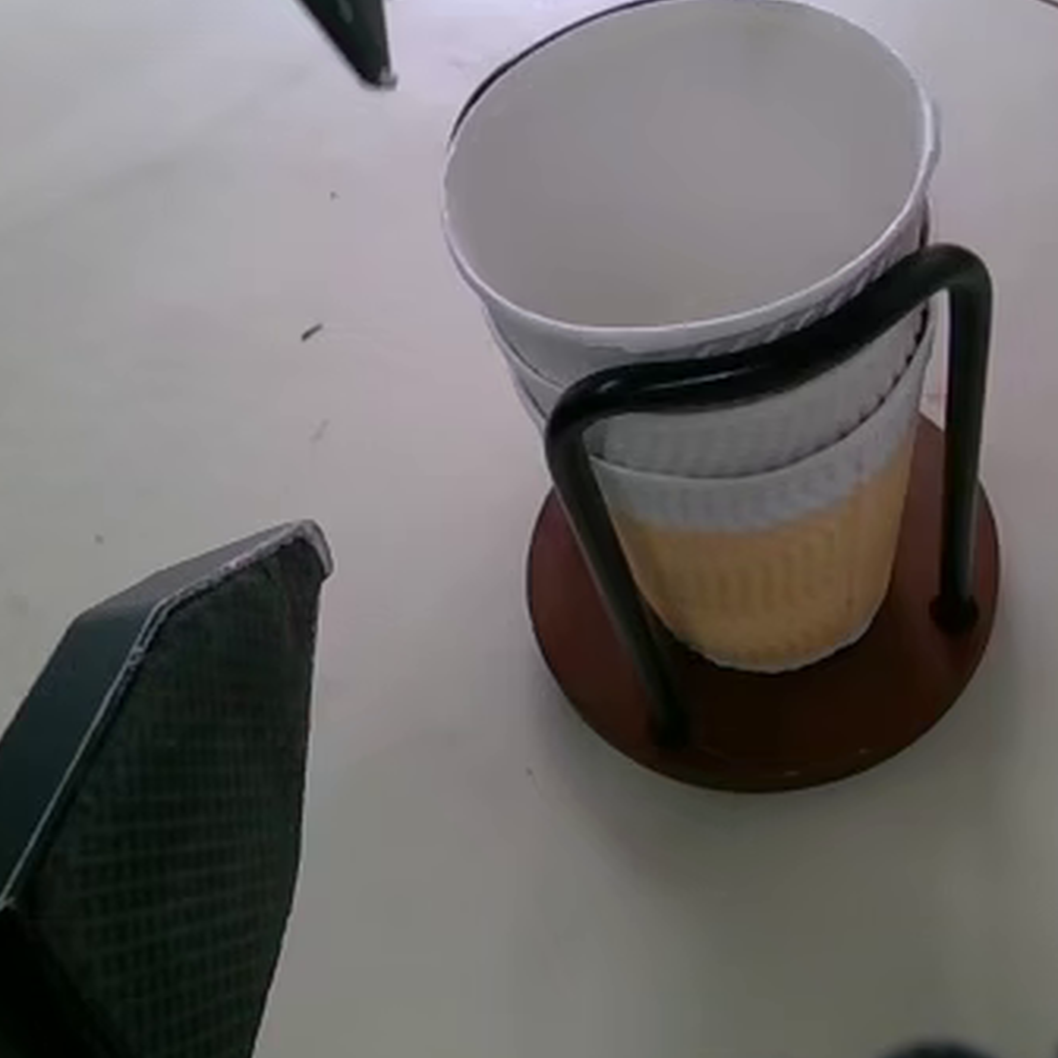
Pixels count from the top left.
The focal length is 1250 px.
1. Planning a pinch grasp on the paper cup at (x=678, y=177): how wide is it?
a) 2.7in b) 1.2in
a
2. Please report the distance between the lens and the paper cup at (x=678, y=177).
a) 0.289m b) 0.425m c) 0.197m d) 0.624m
c
